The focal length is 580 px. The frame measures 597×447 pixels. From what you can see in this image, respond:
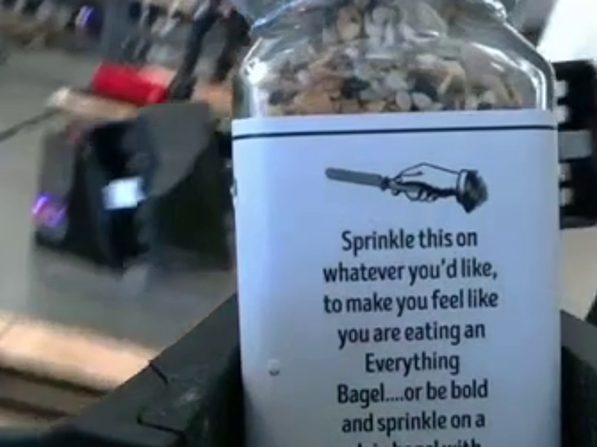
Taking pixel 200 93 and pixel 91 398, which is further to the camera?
pixel 200 93

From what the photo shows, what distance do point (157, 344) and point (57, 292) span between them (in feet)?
1.58

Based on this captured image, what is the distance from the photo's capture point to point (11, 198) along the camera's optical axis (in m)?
2.96

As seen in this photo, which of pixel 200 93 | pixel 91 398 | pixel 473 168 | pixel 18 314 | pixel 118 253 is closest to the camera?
pixel 473 168

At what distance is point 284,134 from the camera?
0.07 m

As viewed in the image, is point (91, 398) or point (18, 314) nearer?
point (91, 398)

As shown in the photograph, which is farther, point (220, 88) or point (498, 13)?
point (220, 88)

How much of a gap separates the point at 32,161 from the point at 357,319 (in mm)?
3772

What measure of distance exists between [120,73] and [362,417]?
239.7cm

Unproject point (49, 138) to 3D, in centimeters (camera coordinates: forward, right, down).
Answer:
(250.3, -106.1, -36.6)

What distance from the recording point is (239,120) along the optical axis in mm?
71

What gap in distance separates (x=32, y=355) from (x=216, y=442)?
2.717 feet

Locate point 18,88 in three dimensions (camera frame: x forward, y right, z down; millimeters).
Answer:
(4657, -2218, -1079)

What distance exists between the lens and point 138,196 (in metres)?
0.21

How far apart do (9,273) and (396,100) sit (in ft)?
8.52

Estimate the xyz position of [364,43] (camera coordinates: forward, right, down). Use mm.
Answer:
(68, 8, -22)

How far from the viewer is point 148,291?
2507 millimetres

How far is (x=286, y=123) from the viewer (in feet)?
0.22

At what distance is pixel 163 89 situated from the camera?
87.99 inches

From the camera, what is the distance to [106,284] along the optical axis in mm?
2474

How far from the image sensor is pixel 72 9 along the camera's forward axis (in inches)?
189.29

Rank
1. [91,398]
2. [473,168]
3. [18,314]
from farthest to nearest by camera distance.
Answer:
[18,314] → [91,398] → [473,168]

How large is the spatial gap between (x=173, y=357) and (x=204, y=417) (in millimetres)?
16
